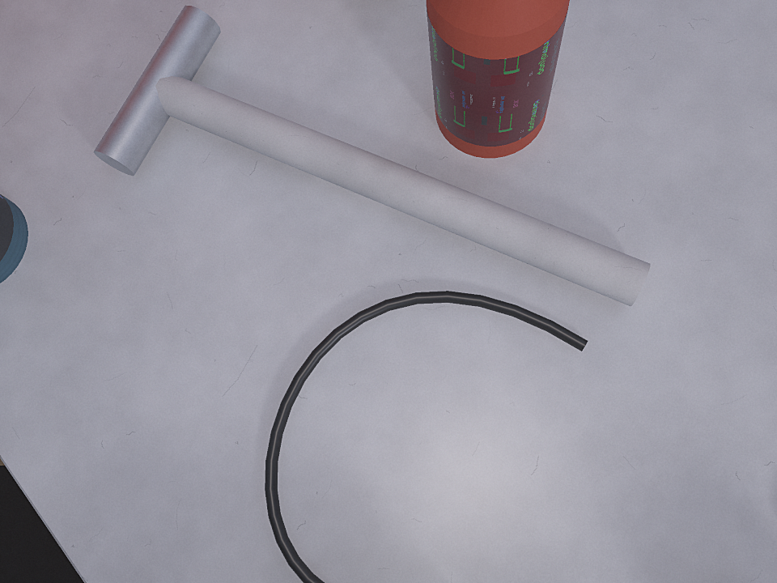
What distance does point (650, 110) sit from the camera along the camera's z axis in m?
0.419

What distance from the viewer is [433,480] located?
37.4cm

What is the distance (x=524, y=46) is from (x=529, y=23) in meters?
0.013

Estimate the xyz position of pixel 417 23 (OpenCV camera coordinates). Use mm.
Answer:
(18, -172, 453)

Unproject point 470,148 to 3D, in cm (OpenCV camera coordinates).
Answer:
(4.8, -8.4, 41.5)

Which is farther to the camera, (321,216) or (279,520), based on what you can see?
(321,216)

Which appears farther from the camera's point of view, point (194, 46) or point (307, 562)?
point (194, 46)

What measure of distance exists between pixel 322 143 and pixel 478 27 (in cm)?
12.9

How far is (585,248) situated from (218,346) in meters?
0.212

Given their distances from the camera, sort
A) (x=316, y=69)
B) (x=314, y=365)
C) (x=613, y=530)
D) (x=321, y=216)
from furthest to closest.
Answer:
1. (x=316, y=69)
2. (x=321, y=216)
3. (x=314, y=365)
4. (x=613, y=530)

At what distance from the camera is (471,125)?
0.389 meters

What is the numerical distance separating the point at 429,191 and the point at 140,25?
0.792 feet

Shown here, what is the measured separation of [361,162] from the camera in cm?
40.2

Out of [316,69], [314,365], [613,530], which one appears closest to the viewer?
[613,530]

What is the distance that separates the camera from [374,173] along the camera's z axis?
39.9 centimetres

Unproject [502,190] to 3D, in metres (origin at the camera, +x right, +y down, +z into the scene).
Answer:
(0.067, -0.059, 0.415)

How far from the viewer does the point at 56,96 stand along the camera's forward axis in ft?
1.532

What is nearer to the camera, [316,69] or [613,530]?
[613,530]

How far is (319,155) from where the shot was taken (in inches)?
16.01

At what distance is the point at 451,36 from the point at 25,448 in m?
0.323

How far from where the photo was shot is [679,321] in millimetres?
383

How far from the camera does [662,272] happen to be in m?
0.392

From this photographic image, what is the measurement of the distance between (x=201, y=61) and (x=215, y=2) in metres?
0.054
